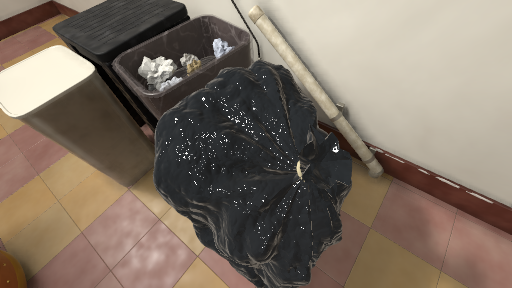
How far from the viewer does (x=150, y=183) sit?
0.865 meters

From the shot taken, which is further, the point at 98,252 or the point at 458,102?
the point at 98,252

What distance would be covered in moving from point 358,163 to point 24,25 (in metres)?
2.718

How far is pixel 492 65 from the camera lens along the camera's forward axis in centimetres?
42.2

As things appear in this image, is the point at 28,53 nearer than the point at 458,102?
No

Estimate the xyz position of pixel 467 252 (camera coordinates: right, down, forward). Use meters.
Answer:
(0.623, 0.320, 0.638)

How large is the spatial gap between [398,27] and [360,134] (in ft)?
1.201

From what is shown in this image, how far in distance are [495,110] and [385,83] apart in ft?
0.732

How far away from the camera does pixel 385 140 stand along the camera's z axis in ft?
2.330

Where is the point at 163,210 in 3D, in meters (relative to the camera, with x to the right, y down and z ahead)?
(-0.340, 0.244, 0.796)

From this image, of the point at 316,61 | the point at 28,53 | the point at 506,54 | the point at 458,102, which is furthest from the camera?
the point at 28,53

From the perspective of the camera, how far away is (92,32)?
0.634 metres

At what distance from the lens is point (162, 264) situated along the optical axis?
69.3cm

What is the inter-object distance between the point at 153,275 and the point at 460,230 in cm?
96.6

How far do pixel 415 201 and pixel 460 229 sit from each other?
0.134m

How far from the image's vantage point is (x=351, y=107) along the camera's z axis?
0.702 metres

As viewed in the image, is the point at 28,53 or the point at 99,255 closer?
the point at 99,255

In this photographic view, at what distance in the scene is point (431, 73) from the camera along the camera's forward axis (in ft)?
1.625

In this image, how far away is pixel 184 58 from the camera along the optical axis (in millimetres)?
648

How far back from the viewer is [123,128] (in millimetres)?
716

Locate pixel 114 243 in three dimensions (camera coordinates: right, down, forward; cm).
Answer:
(-48.6, 34.2, 74.4)

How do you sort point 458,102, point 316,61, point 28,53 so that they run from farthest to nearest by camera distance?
point 28,53 > point 316,61 > point 458,102

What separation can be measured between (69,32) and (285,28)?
648 mm
